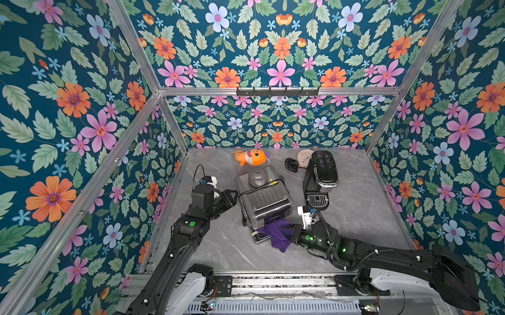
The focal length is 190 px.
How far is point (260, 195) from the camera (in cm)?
70.4
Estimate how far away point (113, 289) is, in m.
0.701
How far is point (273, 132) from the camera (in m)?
1.176
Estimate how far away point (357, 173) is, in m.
1.112
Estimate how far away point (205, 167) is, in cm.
114.8
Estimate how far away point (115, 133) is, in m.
0.720
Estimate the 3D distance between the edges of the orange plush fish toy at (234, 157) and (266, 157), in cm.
19.7
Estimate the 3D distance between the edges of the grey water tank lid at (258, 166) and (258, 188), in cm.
8.3
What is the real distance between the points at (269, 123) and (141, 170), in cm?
68.9
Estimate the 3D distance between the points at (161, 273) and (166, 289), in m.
0.037
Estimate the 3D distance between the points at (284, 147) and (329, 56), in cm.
57.0
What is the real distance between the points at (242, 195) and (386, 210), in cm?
73.8
